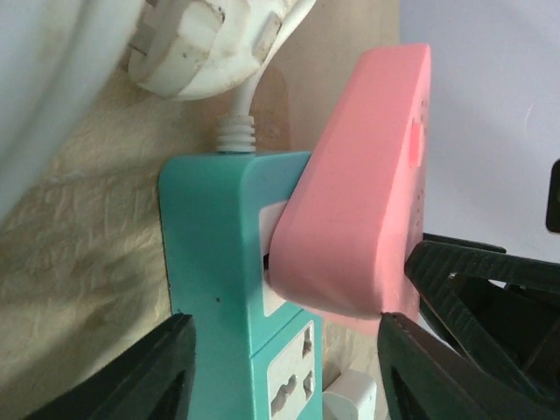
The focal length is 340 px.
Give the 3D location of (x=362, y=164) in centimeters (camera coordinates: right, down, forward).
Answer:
(2.5, -1.5, 10.6)

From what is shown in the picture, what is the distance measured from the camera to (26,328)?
7.6 cm

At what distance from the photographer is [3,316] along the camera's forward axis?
72 millimetres

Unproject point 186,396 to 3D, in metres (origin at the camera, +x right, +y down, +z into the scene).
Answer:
(-0.024, 0.048, 0.088)

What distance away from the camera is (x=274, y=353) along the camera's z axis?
105 mm

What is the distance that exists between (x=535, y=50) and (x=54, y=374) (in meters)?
0.443

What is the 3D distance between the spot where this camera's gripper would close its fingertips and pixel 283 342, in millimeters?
16

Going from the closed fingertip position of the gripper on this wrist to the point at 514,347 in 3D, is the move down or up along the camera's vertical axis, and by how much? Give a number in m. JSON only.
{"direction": "down", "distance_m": 0.031}

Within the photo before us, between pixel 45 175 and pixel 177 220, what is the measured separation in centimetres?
3.3

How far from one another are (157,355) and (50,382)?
3.4 cm

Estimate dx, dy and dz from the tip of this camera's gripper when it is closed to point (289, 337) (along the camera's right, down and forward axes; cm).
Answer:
(0.1, 0.8, 1.7)

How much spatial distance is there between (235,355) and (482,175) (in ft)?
1.291

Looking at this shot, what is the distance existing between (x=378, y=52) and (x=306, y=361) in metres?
0.137

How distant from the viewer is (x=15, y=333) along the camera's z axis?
0.242ft

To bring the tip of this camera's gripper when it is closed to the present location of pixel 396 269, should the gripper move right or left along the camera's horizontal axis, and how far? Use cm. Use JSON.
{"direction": "right", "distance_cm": 3.6}

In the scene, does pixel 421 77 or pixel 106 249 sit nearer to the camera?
pixel 106 249

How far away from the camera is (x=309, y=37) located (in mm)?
173

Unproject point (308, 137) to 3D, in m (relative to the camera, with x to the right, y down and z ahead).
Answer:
(0.014, -0.039, 0.182)

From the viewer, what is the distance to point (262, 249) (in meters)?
0.094

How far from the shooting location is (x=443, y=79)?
38.0 centimetres

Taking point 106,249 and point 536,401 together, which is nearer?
point 106,249

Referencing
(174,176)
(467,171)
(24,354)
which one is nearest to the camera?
(24,354)

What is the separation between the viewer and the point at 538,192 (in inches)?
14.65

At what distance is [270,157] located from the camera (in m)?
0.095

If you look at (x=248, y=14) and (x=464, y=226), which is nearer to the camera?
(x=248, y=14)

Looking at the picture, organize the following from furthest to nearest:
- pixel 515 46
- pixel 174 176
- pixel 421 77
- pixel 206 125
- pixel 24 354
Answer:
pixel 515 46 → pixel 421 77 → pixel 206 125 → pixel 174 176 → pixel 24 354

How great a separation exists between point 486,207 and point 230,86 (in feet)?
1.337
